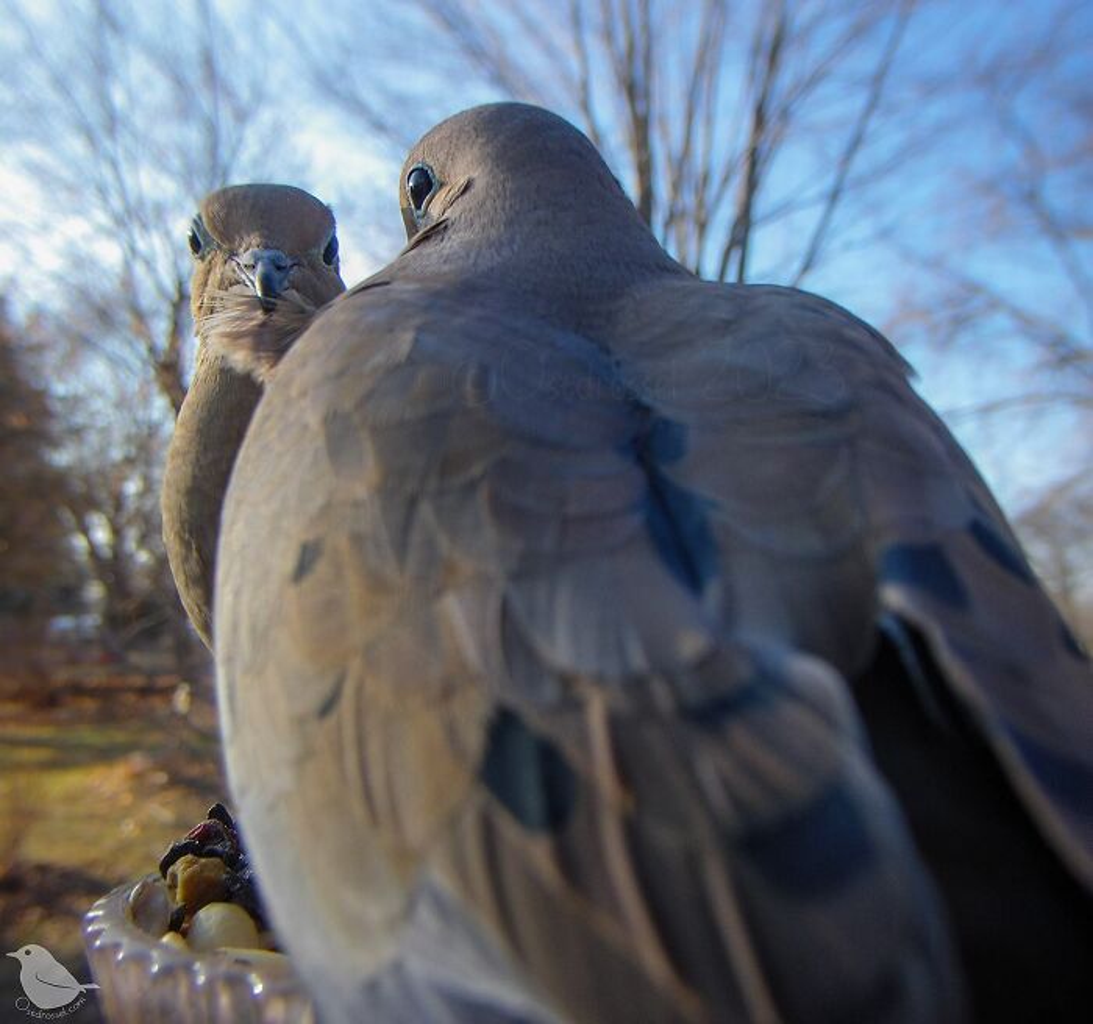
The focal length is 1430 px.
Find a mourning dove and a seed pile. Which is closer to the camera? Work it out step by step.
Mourning dove: at (247, 334), depth ≈ 23.9 cm
Seed pile: at (205, 893), depth ≈ 20.5 cm
Compare the depths: 20.5 < 23.9
Answer: seed pile
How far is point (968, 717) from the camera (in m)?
0.150
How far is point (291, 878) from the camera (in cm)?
15.9
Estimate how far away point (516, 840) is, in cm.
14.6
